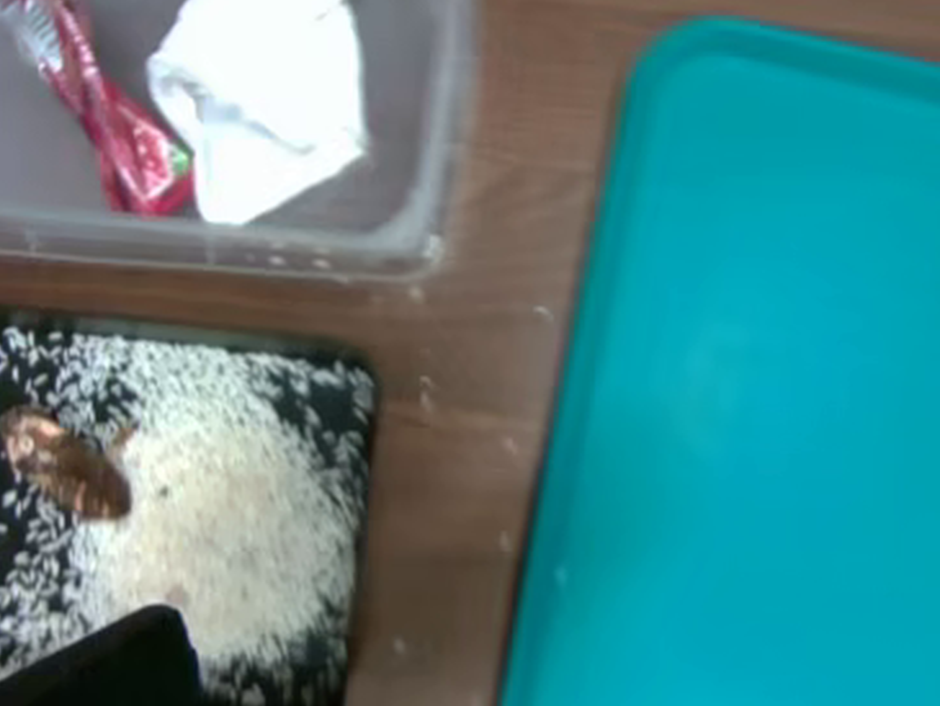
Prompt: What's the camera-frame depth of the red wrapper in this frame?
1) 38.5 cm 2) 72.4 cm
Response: 1

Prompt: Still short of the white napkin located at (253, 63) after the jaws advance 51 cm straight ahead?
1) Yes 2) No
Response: 2

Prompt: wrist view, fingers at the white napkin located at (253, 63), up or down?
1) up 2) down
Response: 1

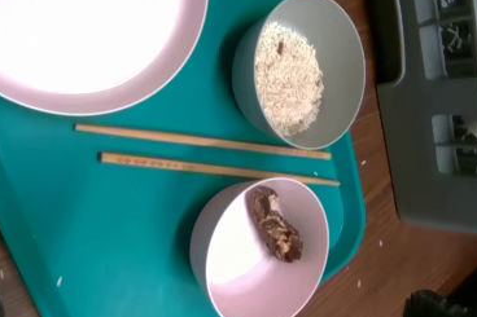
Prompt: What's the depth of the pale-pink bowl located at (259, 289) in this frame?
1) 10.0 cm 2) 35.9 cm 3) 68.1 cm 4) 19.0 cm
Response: 2

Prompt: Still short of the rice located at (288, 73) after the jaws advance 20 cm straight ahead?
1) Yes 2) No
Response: 1

